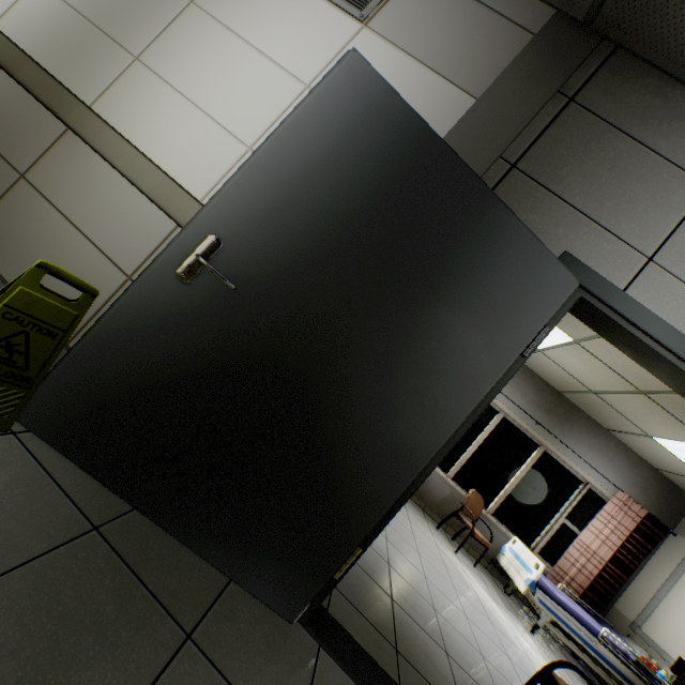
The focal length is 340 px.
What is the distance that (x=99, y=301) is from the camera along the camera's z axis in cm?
192

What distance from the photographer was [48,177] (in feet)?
6.75

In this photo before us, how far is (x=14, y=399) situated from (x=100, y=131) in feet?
5.39

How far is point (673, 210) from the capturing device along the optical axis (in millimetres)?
1708

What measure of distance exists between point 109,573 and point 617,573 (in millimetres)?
7665

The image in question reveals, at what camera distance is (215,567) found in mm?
1452

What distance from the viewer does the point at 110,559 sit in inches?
46.7

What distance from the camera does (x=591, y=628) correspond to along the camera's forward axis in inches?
177

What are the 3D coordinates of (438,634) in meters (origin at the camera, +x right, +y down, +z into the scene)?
(0.71, 2.17, 2.55)

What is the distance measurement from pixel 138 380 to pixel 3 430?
1.62 ft

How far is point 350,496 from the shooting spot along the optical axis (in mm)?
1509

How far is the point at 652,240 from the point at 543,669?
2.62m

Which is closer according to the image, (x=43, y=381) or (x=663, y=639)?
(x=43, y=381)

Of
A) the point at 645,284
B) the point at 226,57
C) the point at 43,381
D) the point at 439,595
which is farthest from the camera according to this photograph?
the point at 439,595

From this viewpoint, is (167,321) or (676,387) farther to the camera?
(676,387)

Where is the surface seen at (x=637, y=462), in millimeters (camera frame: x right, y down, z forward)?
(5223, 2133, 6066)

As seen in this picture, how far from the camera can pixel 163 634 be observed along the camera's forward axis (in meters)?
1.11

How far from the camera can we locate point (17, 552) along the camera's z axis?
1.00 metres

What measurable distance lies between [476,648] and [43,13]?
5647mm

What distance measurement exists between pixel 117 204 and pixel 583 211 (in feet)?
8.39

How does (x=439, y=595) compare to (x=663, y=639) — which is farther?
(x=663, y=639)

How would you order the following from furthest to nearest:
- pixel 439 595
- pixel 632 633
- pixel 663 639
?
pixel 632 633 → pixel 663 639 → pixel 439 595

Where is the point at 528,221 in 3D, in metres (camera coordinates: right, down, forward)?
(0.96, -0.63, 1.77)
